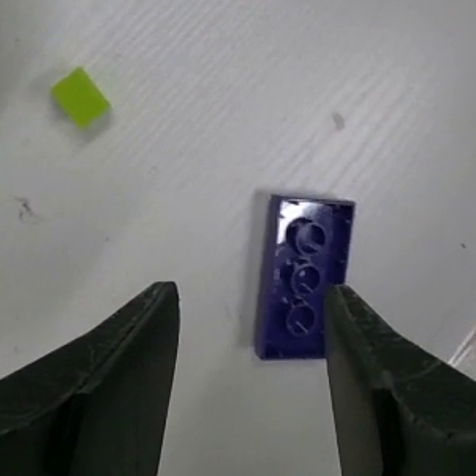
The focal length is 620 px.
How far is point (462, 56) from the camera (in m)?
0.254
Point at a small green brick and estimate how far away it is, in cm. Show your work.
Location: (79, 98)
Opposite edges: (65, 79), (95, 119)
Span in the image = sqrt((95 - 65)**2 + (119 - 79)**2) = 50 px
True span ~ 1.5 cm
Distance = focal length * true span / span in the image = 620 * 1.5 / 50 = 18.6 cm
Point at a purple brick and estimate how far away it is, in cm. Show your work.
Location: (307, 242)
Opposite edges: (294, 358), (313, 199)
Span in the image = sqrt((313 - 294)**2 + (358 - 199)**2) = 160 px
True span ~ 6.3 cm
Distance = focal length * true span / span in the image = 620 * 6.3 / 160 = 24.4 cm
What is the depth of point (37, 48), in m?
0.204
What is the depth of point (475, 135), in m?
0.263
